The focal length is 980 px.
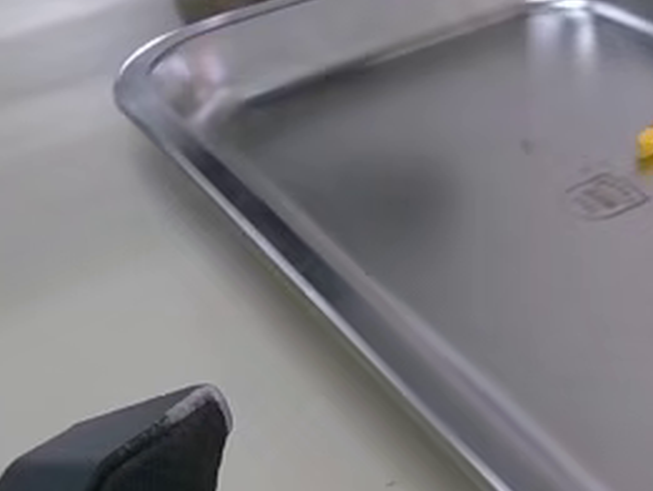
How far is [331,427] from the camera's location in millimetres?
220

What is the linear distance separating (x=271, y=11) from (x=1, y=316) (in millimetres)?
144

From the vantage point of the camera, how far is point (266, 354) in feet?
0.809

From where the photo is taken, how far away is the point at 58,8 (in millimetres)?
491

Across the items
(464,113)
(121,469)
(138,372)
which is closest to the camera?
(121,469)

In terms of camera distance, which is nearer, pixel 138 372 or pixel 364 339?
pixel 364 339

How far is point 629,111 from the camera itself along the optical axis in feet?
1.043

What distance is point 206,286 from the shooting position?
27.8 cm

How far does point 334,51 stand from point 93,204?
10.7 centimetres

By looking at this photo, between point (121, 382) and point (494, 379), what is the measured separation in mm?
93

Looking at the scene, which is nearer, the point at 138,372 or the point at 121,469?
the point at 121,469

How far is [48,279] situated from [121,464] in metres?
0.226

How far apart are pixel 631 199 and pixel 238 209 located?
109 millimetres

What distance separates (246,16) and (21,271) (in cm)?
12.0

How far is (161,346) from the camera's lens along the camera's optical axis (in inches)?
10.16

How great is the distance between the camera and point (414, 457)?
0.680 feet

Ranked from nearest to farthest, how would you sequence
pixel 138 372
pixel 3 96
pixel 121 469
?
pixel 121 469
pixel 138 372
pixel 3 96

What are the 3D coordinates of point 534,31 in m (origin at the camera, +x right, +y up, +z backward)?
(0.081, 0.083, -0.387)

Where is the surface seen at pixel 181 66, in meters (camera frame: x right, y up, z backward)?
(-0.047, 0.058, -0.347)

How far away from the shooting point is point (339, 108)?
1.154 feet

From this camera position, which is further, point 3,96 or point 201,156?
point 3,96

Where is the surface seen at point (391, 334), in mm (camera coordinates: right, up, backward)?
(14, -19, -206)

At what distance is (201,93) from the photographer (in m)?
0.351
